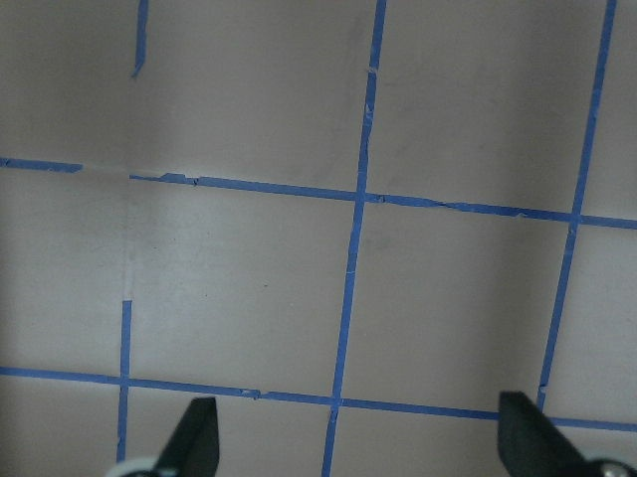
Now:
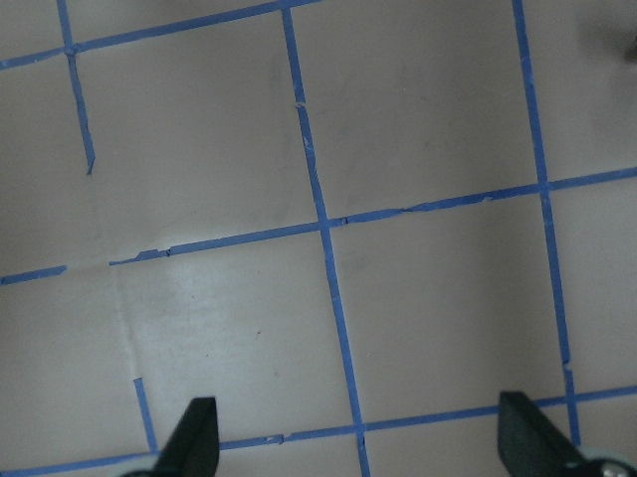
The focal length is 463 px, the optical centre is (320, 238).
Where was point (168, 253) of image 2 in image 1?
[195, 183]
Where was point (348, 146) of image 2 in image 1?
[407, 127]
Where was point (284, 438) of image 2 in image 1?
[260, 395]
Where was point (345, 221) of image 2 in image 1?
[383, 199]
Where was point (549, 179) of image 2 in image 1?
[582, 212]
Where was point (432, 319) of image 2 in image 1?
[436, 315]
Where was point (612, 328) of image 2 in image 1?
[594, 364]
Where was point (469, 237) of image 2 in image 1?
[494, 246]
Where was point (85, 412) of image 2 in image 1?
[61, 321]
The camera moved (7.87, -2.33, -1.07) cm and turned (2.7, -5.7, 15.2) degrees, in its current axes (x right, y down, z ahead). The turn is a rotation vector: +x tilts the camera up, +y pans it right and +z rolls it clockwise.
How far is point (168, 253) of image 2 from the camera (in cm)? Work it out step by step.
Same point in image 1: (195, 183)
Lens distortion: small
Corrected for the turn = (195, 183) rotated by (-2.7, 5.7, -15.2) degrees = (236, 234)
Parallax in x = 236 − 168 = 68 px
Pixels from centre = 236 − 320 = -84 px
Depth = (focal length × move right − pixels from centre × move ahead) ÷ parallax = (463 × 7.87 − (-84) × (-1.07)) ÷ 68 = (3643.81 − 89.88) ÷ 68 = 3553.93 ÷ 68 = 52.3 cm
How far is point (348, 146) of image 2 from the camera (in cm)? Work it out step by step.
Same point in image 1: (407, 127)
Lens distortion: small
Corrected for the turn = (407, 127) rotated by (-2.7, 5.7, -15.2) degrees = (424, 122)
Parallax in x = 424 − 348 = 76 px
Pixels from centre = 424 − 320 = 104 px
Depth = (focal length × move right − pixels from centre × move ahead) ÷ parallax = (463 × 7.87 − 104 × (-1.07)) ÷ 76 = (3643.81 − (-111.28)) ÷ 76 = 3755.09 ÷ 76 = 49.4 cm
